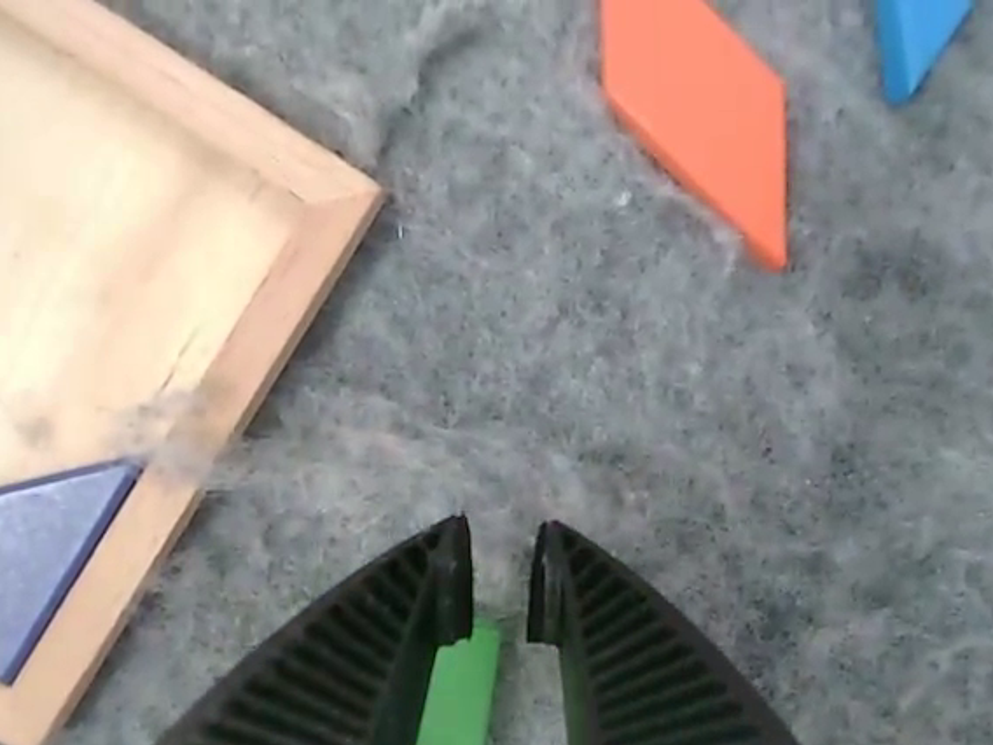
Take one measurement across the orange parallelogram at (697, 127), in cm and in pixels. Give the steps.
Physical size ~ 2.8 cm
Edge pixels: (660, 165), (764, 61)
Size in pixels = sqrt((764 - 660)**2 + (165 - 61)**2) = 147 px
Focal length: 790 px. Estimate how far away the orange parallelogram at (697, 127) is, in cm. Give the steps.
Depth = focal length * physical size / size in pixels = 790 * 2.8 / 147 = 15.0 cm
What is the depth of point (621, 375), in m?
0.16
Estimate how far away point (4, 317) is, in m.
0.15
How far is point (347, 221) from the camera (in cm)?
14.6
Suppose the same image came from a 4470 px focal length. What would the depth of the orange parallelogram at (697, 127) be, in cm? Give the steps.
Depth = focal length * physical size / size in pixels = 4470 * 2.8 / 147 = 85.1 cm
